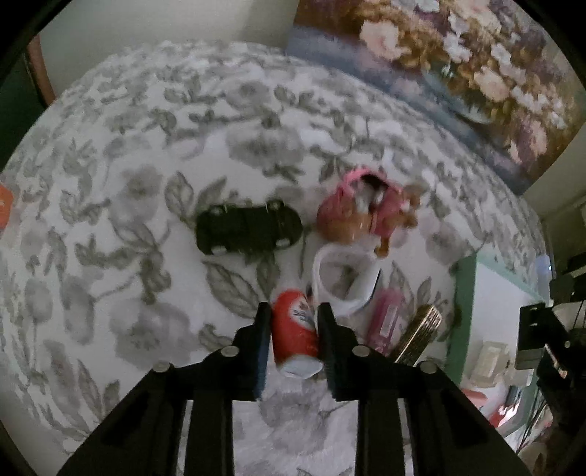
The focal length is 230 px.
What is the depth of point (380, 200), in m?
0.156
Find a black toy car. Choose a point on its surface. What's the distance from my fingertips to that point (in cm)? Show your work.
Where the fingertips would meet: at (291, 310), depth ≈ 13.1 cm
Black toy car: at (224, 229), depth ≈ 14.5 cm
Ahead = object depth - fingertip depth = 14.5 - 13.1 = 1.4 cm
Right of the fingertips ≈ -4.5 cm
Down from the fingertips ≈ -5.0 cm
Distance = sqrt(ahead^2 + right^2 + down^2) = sqrt(1.4^2 + (-4.5)^2 + (-5.0)^2) = 6.9 cm
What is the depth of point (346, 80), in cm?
28.4
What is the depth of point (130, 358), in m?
0.126
